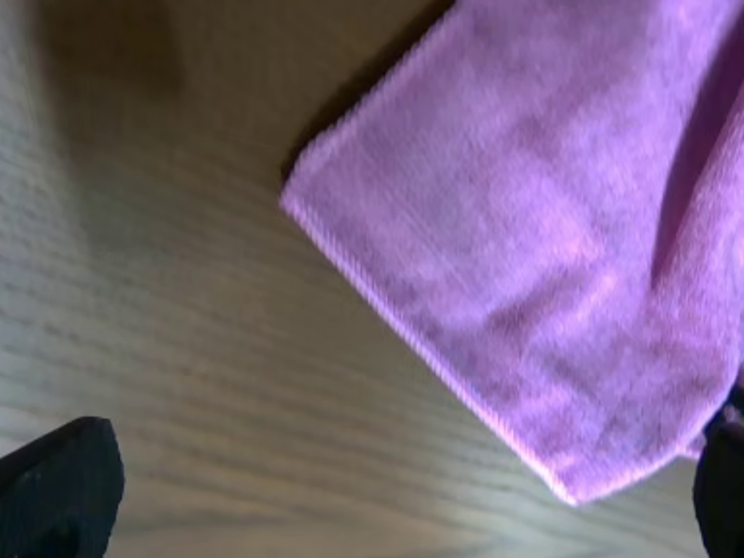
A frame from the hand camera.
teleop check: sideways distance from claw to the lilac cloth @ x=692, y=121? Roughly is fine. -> Right by 4 in.
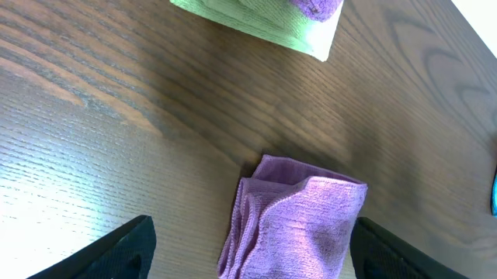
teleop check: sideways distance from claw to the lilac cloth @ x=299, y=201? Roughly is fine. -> Right by 2 in.
